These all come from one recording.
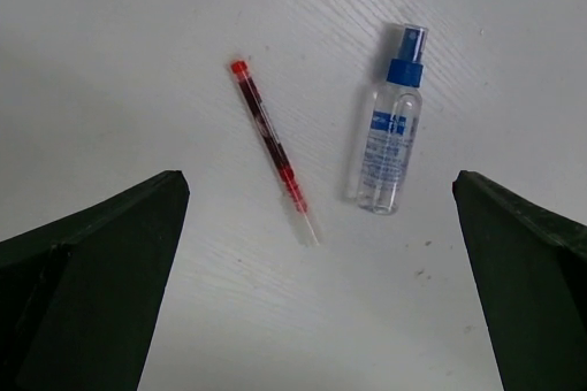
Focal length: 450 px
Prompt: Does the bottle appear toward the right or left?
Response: right

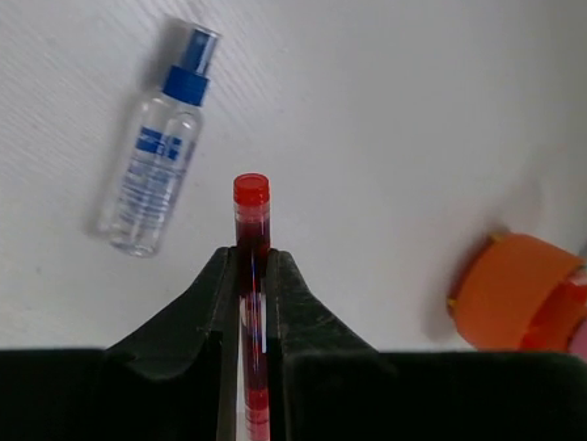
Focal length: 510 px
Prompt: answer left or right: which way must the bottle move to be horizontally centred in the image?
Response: right

